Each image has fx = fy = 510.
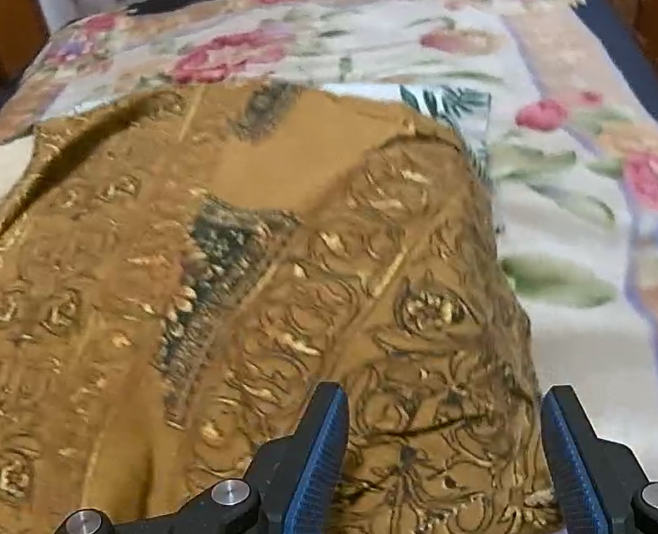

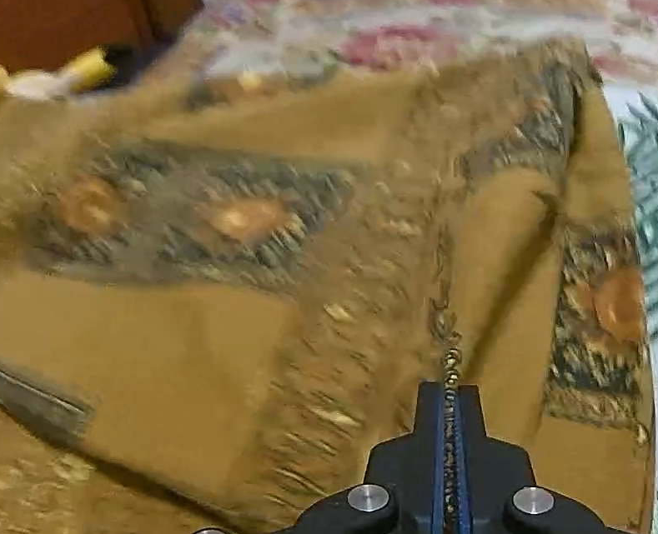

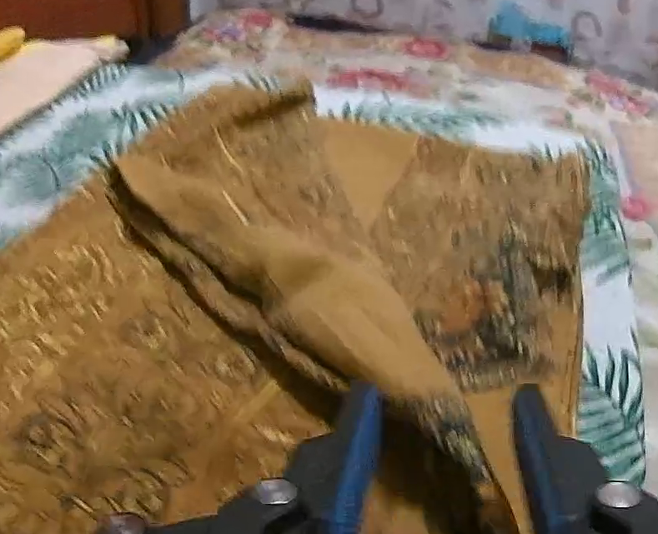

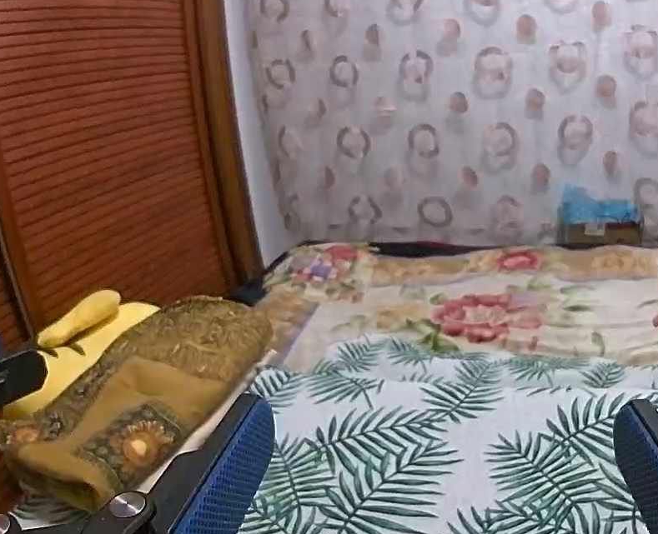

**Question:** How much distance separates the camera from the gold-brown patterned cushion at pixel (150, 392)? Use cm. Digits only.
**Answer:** 47.5

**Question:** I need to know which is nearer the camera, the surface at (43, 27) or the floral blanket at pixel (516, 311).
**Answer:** surface at (43, 27)

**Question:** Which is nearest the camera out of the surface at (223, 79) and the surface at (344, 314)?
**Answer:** surface at (344, 314)

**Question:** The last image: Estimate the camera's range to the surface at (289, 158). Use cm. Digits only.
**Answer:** 236.2

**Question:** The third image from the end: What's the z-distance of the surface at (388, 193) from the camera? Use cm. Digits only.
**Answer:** 22.9

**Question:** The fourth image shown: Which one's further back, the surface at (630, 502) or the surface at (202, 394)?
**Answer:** surface at (202, 394)

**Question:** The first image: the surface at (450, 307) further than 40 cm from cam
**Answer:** No

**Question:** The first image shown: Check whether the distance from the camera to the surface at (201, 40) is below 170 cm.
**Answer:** Yes

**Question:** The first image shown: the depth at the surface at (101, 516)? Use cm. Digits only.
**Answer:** 7.4

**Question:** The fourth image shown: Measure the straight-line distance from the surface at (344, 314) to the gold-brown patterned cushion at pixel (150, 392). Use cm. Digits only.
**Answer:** 84.7

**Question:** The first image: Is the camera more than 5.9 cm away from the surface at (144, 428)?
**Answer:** Yes

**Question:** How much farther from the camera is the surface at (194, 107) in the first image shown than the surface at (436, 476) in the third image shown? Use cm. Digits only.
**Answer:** 14.4

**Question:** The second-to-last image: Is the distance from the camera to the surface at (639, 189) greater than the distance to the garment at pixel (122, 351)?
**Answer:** Yes

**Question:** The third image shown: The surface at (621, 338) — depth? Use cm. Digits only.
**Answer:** 22.2

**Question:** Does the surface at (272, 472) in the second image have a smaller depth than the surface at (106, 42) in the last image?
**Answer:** Yes

